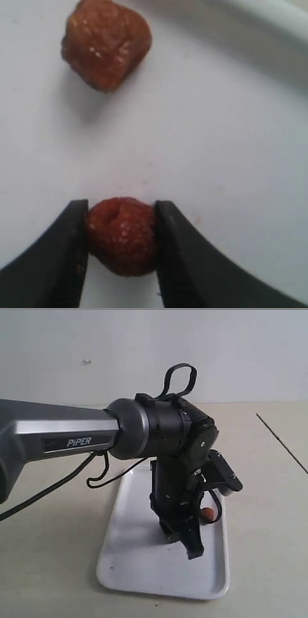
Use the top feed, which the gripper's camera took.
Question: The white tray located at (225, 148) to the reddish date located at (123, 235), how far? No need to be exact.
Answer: Approx. 0.05 m.

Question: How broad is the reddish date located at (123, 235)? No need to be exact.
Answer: Approx. 0.02 m.

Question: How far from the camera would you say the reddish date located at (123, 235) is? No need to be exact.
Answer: Approx. 0.10 m.

